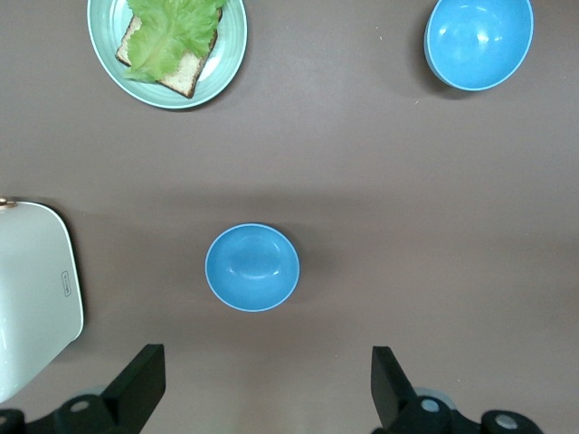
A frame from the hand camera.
[request] Before I pick it up, is the blue bowl @ 251,262 wider than 0.07 meters?
[A] No
[B] Yes
[reply] [B]
[request] Estimate how far from the lens the blue bowl @ 251,262 is.
[A] 0.297 meters
[B] 0.537 meters
[reply] [B]
[request] Using depth, how far is the blue bowl @ 251,262 from the green plate @ 109,17?
[A] 0.378 meters
[B] 0.764 meters
[reply] [A]
